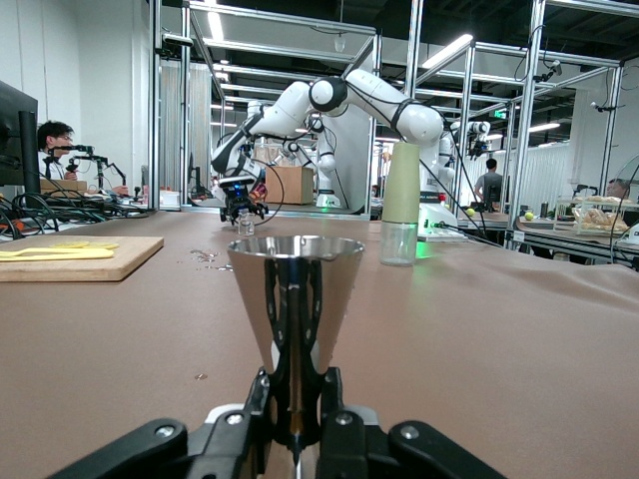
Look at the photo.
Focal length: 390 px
Query: Checking: how far is the surface at (77, 420) from my camera right now?
Result: 8.3 inches.
Query: What's the 3D distance the surface at (382, 449) to the surface at (156, 47)?
Result: 75.8 inches.
Query: Could you check which is nearer to the camera, the surface at (361, 270) or the surface at (317, 360)?
Result: The surface at (317, 360).
Query: does the surface at (156, 47) exceed 100 inches in distance from the camera
Result: No.
